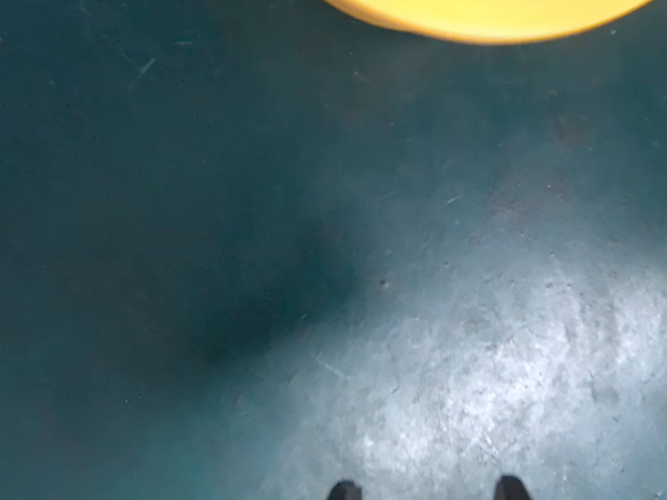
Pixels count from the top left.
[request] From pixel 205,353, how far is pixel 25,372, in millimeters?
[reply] 38 millimeters
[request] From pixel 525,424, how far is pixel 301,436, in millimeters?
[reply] 59 millimeters
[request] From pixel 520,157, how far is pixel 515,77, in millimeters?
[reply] 19 millimeters
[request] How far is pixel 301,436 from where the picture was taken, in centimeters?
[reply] 14.8 centimeters
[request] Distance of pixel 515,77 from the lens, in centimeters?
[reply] 13.6 centimeters
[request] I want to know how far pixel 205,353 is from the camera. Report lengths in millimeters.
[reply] 144 millimeters
